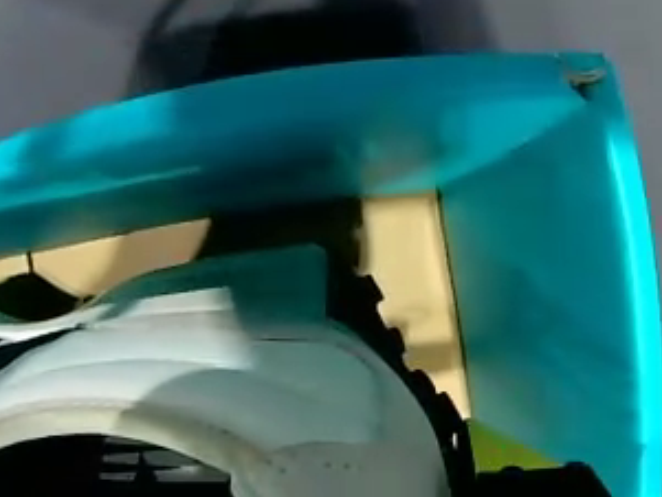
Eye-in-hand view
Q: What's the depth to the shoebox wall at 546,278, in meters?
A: 0.117 m
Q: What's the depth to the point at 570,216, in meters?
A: 0.097 m
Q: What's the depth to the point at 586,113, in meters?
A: 0.081 m
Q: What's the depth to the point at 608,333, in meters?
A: 0.089 m
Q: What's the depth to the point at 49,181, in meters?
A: 0.087 m
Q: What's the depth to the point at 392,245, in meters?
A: 0.213 m
